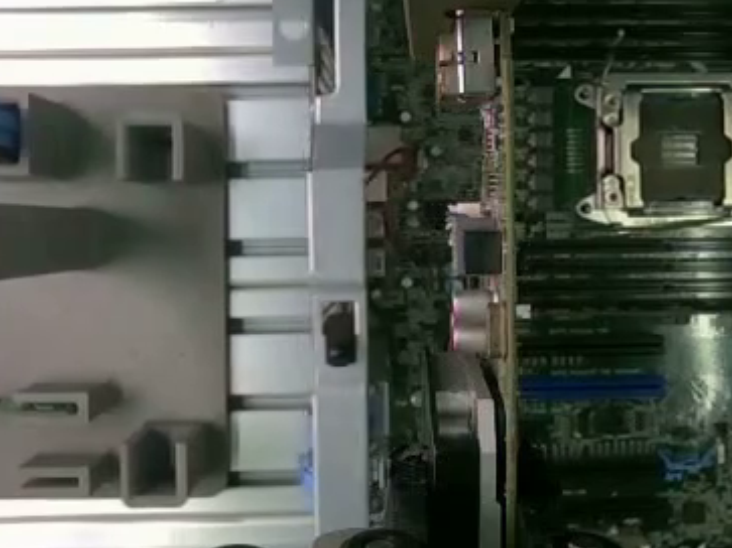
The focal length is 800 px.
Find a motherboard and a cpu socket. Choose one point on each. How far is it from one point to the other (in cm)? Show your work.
Motherboard: at (726, 152), depth ~ 39.3 cm
Cpu socket: at (678, 135), depth ~ 39.3 cm
Offset across the image ~ 2.6 cm
Depth offset = 39.3 - 39.3 = 0.0 cm
Distance = sqrt(offset across the image**2 + depth offset**2) = sqrt(2.6**2 + 0.0**2) = 2.6 cm
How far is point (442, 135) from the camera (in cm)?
39.1
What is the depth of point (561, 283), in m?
0.393
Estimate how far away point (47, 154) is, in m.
0.381
